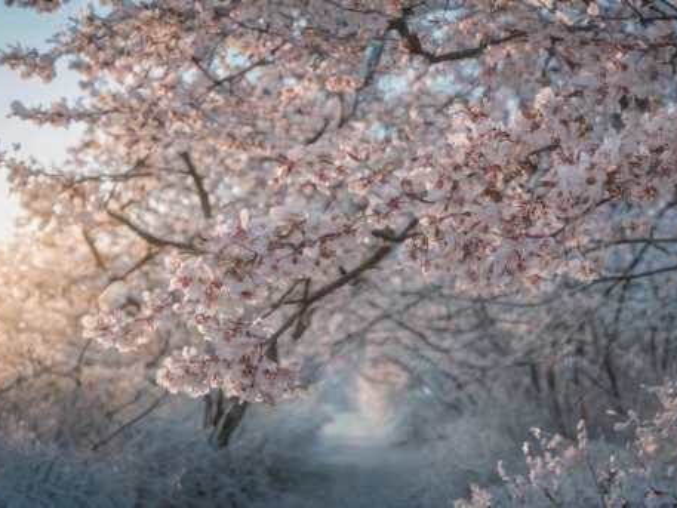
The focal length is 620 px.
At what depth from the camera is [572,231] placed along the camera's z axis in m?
2.85

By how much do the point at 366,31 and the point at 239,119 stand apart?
2265mm

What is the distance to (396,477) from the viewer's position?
31.2 feet

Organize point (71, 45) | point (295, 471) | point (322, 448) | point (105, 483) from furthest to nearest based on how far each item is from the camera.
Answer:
point (322, 448) → point (295, 471) → point (105, 483) → point (71, 45)

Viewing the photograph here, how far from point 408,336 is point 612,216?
5.01m

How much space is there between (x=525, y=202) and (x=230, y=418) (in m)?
5.72

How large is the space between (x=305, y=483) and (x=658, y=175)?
7.75 m

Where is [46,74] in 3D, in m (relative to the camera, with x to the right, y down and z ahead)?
(-2.01, -1.24, 4.41)

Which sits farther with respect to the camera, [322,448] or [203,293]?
[322,448]

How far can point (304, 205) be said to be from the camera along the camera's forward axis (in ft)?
8.76

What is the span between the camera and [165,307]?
10.3 feet

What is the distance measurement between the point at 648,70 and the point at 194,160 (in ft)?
19.1

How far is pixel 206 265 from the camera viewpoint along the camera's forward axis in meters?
2.60

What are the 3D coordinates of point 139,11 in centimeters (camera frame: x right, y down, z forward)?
(-117, -144, 375)

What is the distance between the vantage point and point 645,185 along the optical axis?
266 cm

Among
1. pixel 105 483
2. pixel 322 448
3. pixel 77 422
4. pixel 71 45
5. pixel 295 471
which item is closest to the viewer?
pixel 71 45

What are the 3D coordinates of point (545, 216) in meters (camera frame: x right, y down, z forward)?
(0.97, -0.17, 2.84)

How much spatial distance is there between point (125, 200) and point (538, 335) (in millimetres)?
5268

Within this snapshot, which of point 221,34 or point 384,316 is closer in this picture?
point 221,34

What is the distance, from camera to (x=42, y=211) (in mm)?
6007

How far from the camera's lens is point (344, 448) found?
14192mm

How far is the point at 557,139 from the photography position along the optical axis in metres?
2.77
